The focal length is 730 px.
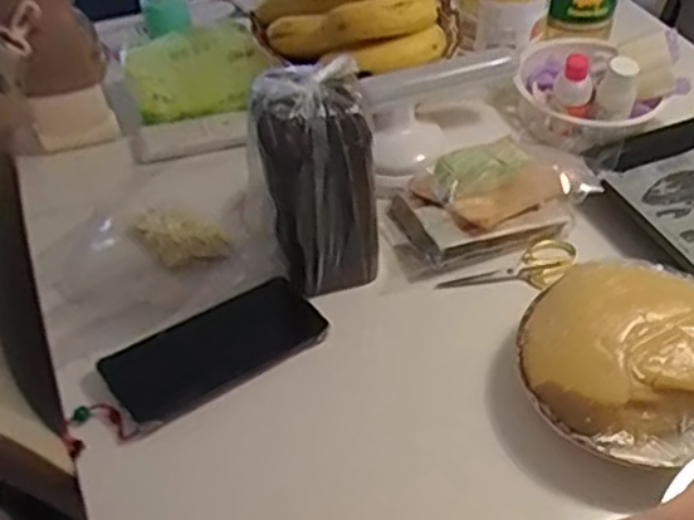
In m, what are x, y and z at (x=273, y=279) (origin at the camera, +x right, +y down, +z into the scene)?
(-0.058, 0.021, 0.644)

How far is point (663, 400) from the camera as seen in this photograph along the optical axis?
483mm

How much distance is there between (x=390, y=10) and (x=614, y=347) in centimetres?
36.7

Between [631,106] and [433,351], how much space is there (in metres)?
0.31

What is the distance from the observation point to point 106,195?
2.575ft

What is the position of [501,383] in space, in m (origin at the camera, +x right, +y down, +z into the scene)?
(0.122, 0.098, 0.558)

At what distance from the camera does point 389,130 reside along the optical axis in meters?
0.71

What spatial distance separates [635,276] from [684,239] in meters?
0.15

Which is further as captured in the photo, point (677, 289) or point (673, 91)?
point (673, 91)

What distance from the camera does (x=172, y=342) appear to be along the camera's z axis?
615 millimetres

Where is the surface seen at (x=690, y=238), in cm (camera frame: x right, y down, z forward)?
(32.0, -2.1, 65.3)

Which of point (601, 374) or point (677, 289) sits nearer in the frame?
point (601, 374)

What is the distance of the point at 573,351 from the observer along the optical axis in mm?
500

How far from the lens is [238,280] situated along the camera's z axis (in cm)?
64.6

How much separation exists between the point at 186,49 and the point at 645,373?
1.747 ft

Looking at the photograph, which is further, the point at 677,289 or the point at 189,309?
the point at 189,309

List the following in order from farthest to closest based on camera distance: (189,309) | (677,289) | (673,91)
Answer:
(673,91) → (189,309) → (677,289)

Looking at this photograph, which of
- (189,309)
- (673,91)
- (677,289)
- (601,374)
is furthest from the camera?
(673,91)

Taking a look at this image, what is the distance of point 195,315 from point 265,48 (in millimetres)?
284

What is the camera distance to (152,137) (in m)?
0.79

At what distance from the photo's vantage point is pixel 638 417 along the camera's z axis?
47.9cm

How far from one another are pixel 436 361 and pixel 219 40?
1.216 feet

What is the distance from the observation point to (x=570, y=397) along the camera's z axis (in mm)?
485
